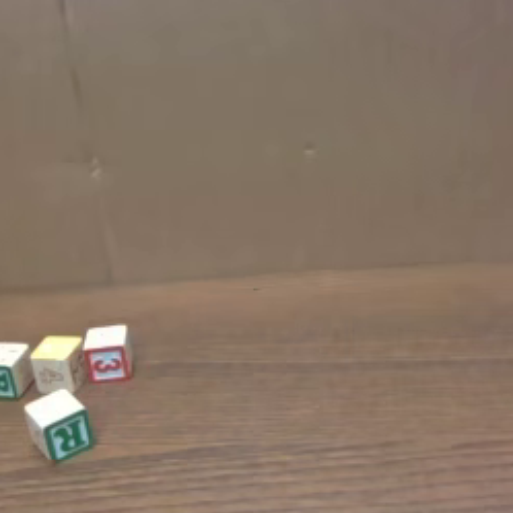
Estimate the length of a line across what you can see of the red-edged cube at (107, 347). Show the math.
Physical size ≈ 3.9 cm
Edges: (105, 326), (110, 379)
Size in the image = √((110 − 105)² + (379 − 326)²) = 53 px
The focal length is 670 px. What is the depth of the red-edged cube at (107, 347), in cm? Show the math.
Depth = focal length × physical size / size in the image = 670 × 3.9 / 53 = 49.3 cm
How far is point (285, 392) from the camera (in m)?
0.452
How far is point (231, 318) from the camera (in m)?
0.560
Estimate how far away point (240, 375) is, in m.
0.478
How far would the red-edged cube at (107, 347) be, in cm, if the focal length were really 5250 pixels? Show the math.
Depth = focal length × physical size / size in the image = 5250 × 3.9 / 53 = 386.3 cm
